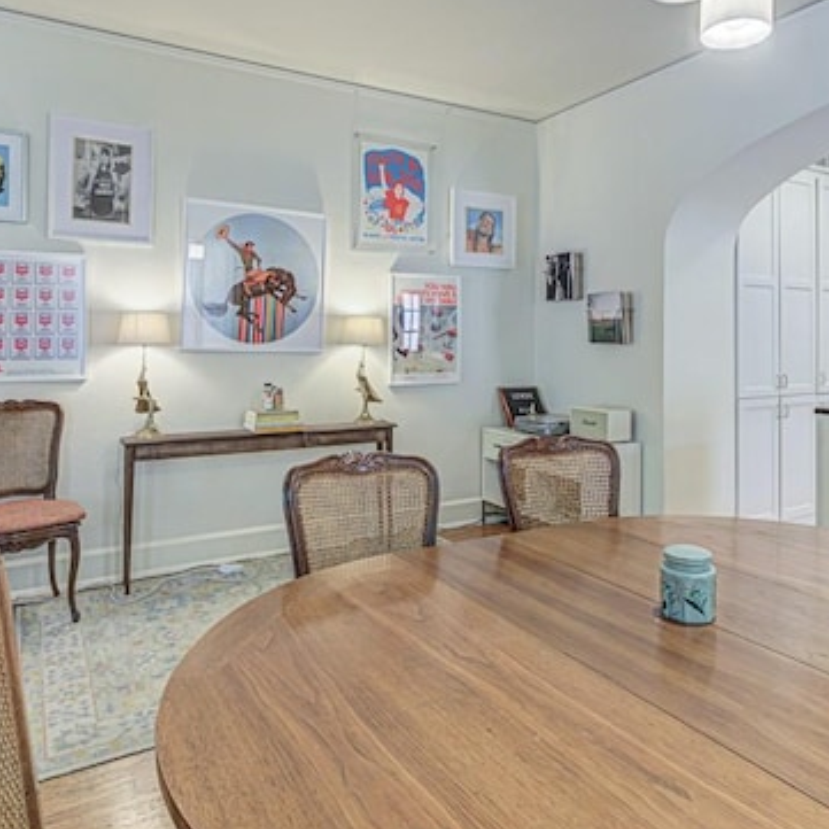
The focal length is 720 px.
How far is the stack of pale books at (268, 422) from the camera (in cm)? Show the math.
Opposite edges: (242, 422), (301, 421)
Actual size: about 31.3 cm
Size in pixels = sqrt((301 - 242)^2 + (422 - 421)^2) = 59 px
Depth = focal length * actual size / size in pixels = 720 * 31.3 / 59 = 382.0 cm
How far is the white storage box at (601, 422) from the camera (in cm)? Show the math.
Opposite edges: (569, 423), (634, 426)
Actual size: about 37.4 cm
Size in pixels = sqrt((634 - 569)^2 + (426 - 423)^2) = 65 px
Depth = focal length * actual size / size in pixels = 720 * 37.4 / 65 = 414.3 cm
